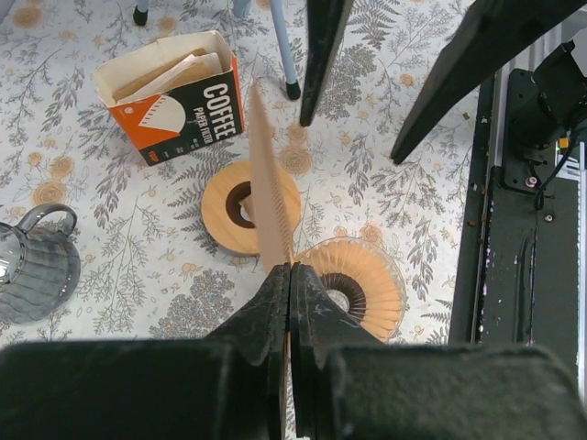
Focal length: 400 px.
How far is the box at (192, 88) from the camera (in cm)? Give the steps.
Physical size ≈ 13.5 cm
Edges: (114, 117), (236, 73)
Apparent size = √((236 - 114)² + (117 - 73)²) = 130 px
Distance from the camera = focal length · physical size / apparent size = 400 · 13.5 / 130 = 41.5 cm
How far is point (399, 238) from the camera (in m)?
0.504
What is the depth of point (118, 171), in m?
0.508
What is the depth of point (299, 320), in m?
0.088
